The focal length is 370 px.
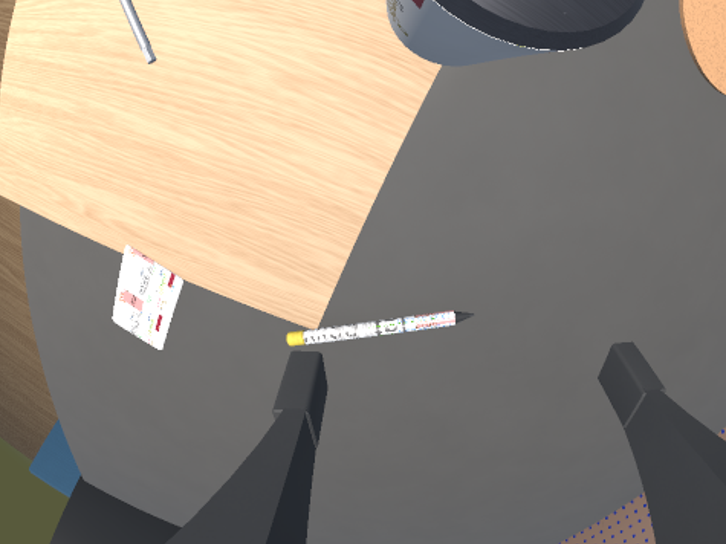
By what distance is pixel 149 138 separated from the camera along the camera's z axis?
0.631ft

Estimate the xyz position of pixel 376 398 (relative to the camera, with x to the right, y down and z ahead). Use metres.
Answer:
(0.011, 0.104, 0.289)

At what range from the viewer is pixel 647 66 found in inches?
5.81

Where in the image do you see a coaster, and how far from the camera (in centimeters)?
[709, 42], 12.4 centimeters

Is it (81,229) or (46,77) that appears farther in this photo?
(81,229)

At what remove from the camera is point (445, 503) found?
391 millimetres

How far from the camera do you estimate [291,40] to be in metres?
0.164

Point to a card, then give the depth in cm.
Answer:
(145,297), 25.1 cm

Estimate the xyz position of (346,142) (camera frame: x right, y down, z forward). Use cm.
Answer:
(-1.0, -7.1, 19.2)

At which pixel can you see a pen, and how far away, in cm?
(376, 327), 24.1 cm

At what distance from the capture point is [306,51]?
0.167 m

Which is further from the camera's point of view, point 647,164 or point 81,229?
point 81,229

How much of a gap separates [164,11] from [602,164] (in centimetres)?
27.8

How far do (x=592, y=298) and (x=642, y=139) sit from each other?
121 mm

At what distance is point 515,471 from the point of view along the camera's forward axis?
0.349m

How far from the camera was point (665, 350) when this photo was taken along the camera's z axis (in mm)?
253

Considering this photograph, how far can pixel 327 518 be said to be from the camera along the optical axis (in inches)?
16.88

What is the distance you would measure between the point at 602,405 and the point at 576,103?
0.286 m

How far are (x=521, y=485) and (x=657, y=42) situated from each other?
0.470 metres
